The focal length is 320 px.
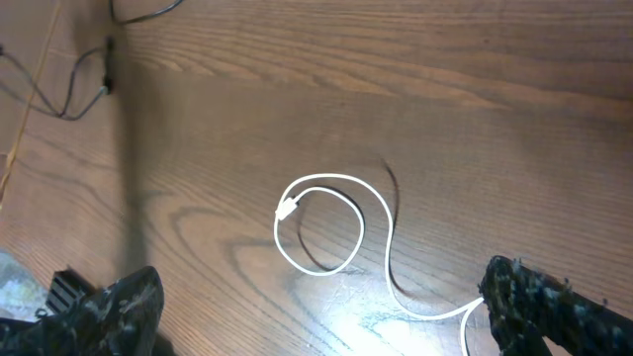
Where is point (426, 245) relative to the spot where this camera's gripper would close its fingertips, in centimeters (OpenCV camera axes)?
(10.4, 2.9, 19.9)

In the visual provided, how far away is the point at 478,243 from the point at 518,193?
5.3 centimetres

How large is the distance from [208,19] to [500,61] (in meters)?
0.407

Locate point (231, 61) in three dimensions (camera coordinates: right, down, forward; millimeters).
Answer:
(-114, -160, 447)

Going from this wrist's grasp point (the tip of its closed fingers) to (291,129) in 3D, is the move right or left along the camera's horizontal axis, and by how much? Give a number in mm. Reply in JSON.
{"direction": "left", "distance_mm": 26}

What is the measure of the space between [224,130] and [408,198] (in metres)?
0.262

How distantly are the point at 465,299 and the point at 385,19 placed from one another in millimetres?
289

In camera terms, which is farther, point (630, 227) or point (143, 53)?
point (143, 53)

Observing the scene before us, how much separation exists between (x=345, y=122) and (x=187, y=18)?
0.343m

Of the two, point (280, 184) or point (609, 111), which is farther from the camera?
point (280, 184)

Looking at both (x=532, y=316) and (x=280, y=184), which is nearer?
(x=532, y=316)

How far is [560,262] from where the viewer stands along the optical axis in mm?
245

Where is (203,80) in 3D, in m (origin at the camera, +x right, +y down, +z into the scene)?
(-0.162, -0.141, 0.469)

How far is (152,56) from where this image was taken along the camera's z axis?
53.7 cm

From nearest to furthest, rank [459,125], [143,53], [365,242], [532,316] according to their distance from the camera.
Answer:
[532,316] → [459,125] → [365,242] → [143,53]

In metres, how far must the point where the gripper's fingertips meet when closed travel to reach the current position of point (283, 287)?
0.280

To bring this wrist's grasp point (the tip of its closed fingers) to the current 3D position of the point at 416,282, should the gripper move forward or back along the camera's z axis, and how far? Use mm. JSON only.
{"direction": "forward", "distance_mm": 198}

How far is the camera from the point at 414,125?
0.314 meters

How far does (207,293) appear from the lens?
0.409 metres

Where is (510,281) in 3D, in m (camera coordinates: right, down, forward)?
(0.049, 0.026, 0.079)

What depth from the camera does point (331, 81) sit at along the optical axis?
0.366 metres

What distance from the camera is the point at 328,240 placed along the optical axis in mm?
340

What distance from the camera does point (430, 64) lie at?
1.032 ft

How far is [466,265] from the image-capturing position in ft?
0.905

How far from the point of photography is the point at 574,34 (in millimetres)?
262

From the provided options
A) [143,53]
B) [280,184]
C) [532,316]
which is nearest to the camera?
[532,316]

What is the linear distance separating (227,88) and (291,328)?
31.6cm
